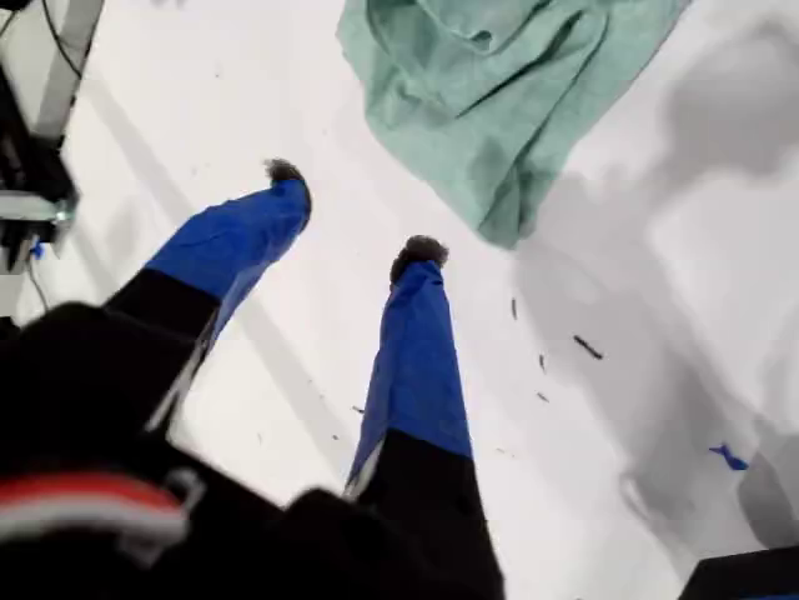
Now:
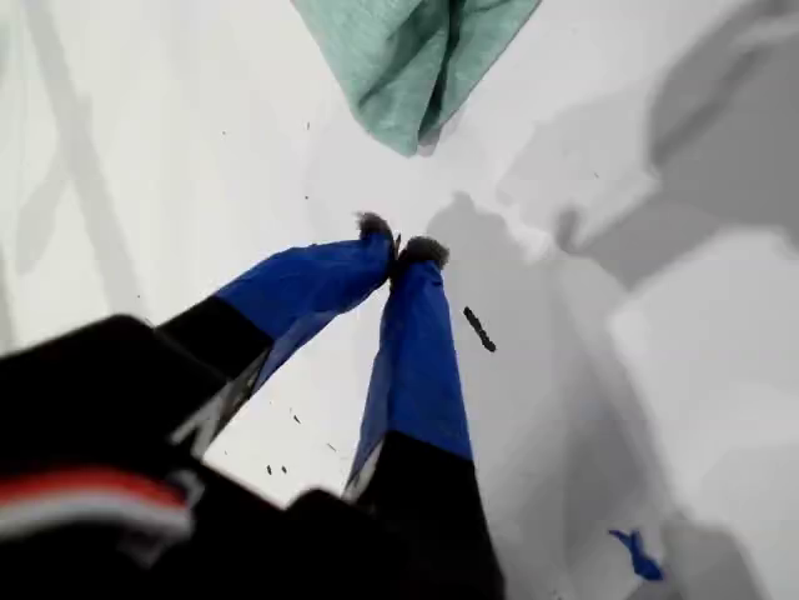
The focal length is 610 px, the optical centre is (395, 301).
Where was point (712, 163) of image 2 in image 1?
[712, 209]
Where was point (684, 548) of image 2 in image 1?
[759, 444]
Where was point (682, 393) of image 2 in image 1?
[731, 347]
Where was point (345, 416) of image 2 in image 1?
[502, 423]
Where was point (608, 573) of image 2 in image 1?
[715, 476]
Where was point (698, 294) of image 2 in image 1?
[725, 285]
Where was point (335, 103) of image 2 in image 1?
[454, 217]
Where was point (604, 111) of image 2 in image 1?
[640, 192]
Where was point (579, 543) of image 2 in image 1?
[691, 462]
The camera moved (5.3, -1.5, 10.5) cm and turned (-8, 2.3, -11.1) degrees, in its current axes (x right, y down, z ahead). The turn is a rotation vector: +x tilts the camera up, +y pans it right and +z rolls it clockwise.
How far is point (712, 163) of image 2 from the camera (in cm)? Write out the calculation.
Match in image 1: (712, 209)
Lens distortion: small
With the camera's turn undone = (712, 209) rotated by (8, -2.3, 11.1) degrees = (709, 184)
Disparity in y = 184 - 163 = 21 px
Pixels from centre = 184 - 301 = -117 px
Depth = (focal length · move down - pixels from centre · move ahead) / disparity = (610 · (-1.5) - (-117) · 10.5) / 21 = (-915 - (-1228.5)) / 21 = 313.5 / 21 = 14.9 cm
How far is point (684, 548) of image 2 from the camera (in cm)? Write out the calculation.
Match in image 1: (759, 444)
Lens distortion: small
With the camera's turn undone = (759, 444) rotated by (8, -2.3, 11.1) degrees = (692, 416)
Disparity in y = 416 - 548 = -132 px
Pixels from centre = 416 - 301 = 115 px
Depth = (focal length · move down - pixels from centre · move ahead) / disparity = (610 · (-1.5) - 115 · 10.5) / (-132) = (-915 - 1207.5) / (-132) = -2122.5 / (-132) = 16.1 cm
